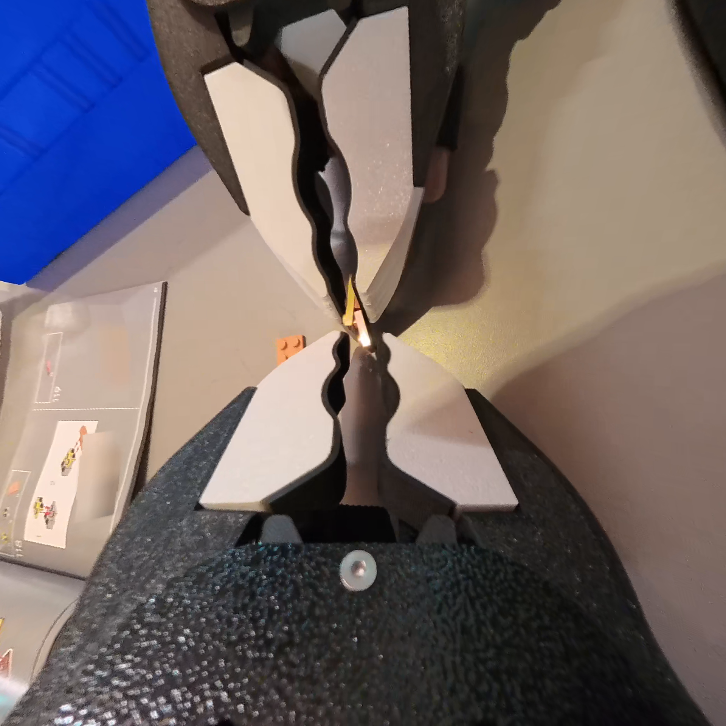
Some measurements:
estimated depth of the open instruction booklet located at (78, 412) - 0.213 m.
estimated depth of the yellow plate located at (348, 304) - 0.132 m.
estimated depth of the spot at (16, 15) - 0.139 m.
estimated depth of the spot at (555, 188) - 0.137 m.
estimated depth of the spot at (555, 573) - 0.052 m.
